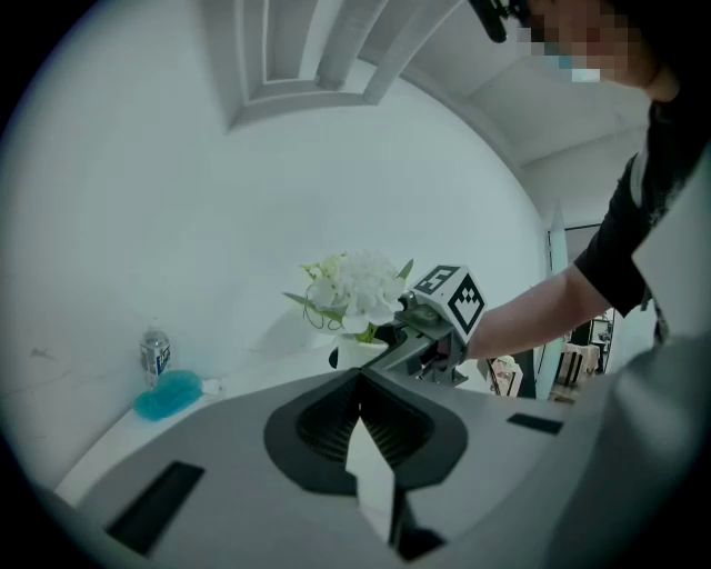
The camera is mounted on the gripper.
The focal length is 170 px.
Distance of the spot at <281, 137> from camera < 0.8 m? yep
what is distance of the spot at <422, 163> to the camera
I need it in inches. Roughly 25.5 in.
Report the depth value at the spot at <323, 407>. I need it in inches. It's about 2.7 in away.
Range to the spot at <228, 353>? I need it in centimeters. 40.3 cm, roughly.
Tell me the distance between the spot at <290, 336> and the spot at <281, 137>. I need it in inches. It's about 26.4 in.
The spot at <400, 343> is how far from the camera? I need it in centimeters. I'd estimate 17.9 cm.
